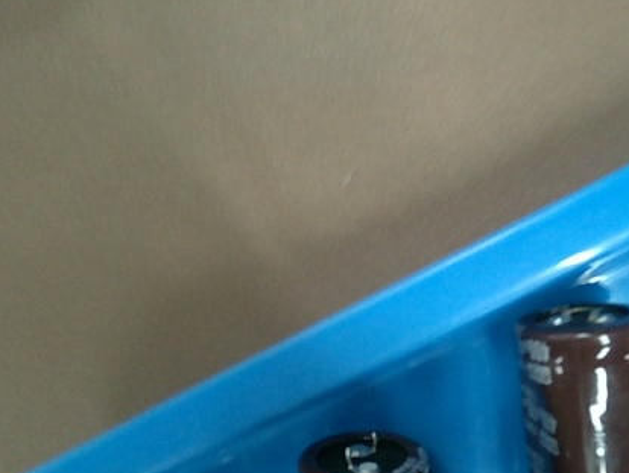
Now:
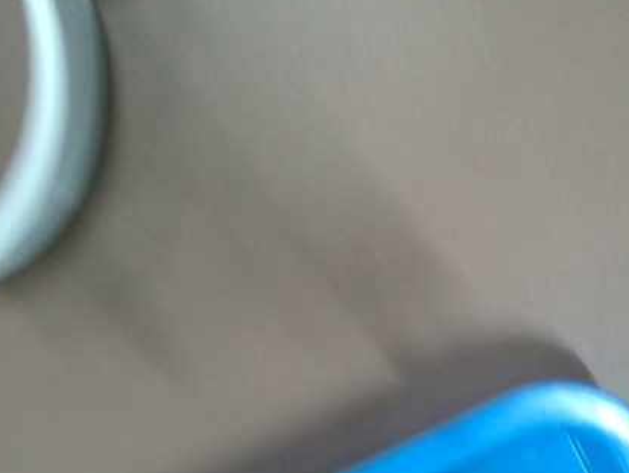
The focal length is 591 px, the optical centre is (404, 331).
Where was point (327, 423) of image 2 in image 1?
[495, 157]
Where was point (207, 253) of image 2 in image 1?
out of view
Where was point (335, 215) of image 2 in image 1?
out of view
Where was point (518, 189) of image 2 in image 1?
out of view
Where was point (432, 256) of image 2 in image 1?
out of view
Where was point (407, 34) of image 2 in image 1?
out of view
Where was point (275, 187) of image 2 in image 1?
out of view
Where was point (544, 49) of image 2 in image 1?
out of view
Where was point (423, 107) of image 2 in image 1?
out of view
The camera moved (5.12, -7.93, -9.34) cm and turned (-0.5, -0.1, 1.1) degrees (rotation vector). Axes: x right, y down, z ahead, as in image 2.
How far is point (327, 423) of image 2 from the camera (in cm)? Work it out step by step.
In image 1: (495, 157)
Lens distortion: small
With the camera's turn undone = (495, 157) rotated by (0.5, 0.1, -1.1) degrees = (493, 150)
Disparity in y = 150 - 423 = -273 px
Pixels from centre = 150 - 331 = -181 px
Depth = (focal length * move down - pixels from centre * move ahead) / disparity = (591 * (-7.93) - (-181) * (-9.34)) / (-273) = (-4686.63 - 1690.54) / (-273) = -6377.17 / (-273) = 23.4 cm
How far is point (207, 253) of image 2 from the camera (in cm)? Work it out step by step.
In image 1: out of view, so can't triangulate
Estimated depth: about 21.9 cm
